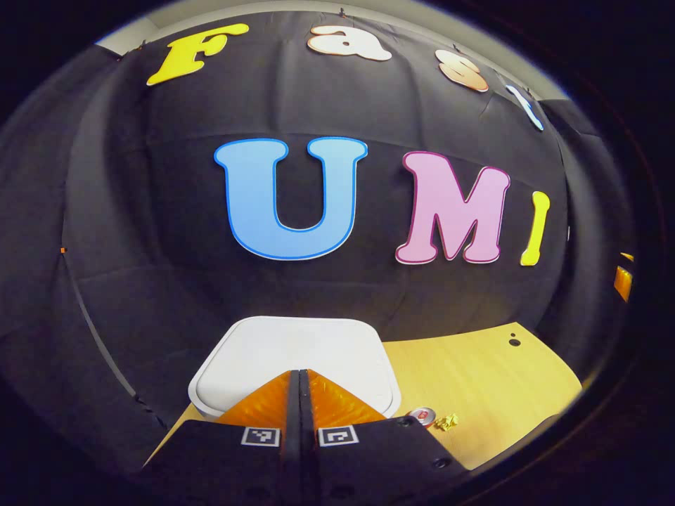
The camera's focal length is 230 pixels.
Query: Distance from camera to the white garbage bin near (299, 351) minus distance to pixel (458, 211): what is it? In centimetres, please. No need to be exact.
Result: -28
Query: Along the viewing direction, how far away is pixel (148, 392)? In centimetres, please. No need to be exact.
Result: 45
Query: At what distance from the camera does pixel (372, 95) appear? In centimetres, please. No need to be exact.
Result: 41
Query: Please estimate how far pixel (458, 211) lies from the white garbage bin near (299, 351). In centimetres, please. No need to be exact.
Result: 52
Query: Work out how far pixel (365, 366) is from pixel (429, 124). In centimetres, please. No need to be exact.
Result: 60
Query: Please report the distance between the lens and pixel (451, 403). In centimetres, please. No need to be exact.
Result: 40
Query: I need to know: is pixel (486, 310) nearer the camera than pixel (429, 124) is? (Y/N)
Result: N
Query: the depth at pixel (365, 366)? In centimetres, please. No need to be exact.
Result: 22
